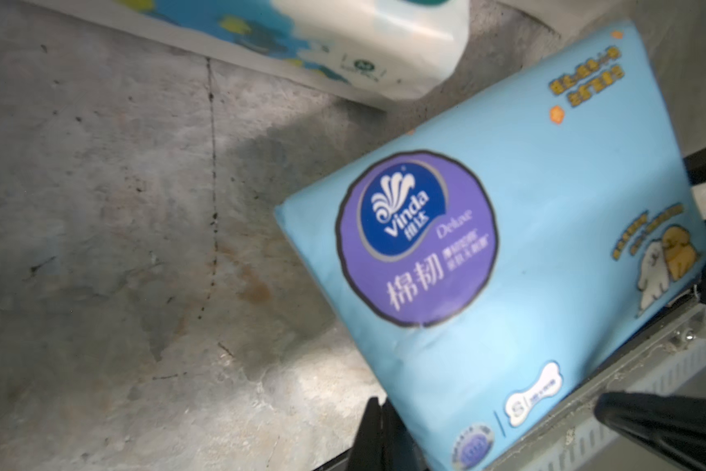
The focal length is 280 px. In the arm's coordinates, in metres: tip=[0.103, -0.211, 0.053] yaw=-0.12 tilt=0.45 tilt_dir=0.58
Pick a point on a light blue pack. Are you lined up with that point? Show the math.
Light blue pack: pixel (494, 246)
Where the gripper would land: (349, 340)
Offset right in the image ≈ 0.031 m
Offset up in the image ≈ 0.052 m
Image right, in the arm's axes = (cos(yaw), sin(yaw)) = (cos(-0.12), sin(-0.12)) = (0.993, -0.120)
Image up, in the arm's axes = (-sin(yaw), cos(yaw)) = (0.120, 0.993)
Move = offset right · image right + offset up · image up = 0.031 · (0.993, -0.120) + 0.052 · (0.120, 0.993) = (0.037, 0.048) m
Target = tip + move = (0.103, -0.211) + (0.037, 0.048) = (0.140, -0.163) m
Distance to move = √(0.037² + 0.048²) = 0.061 m
Lined up (within 0.02 m)? 0.061 ≥ 0.02, so no
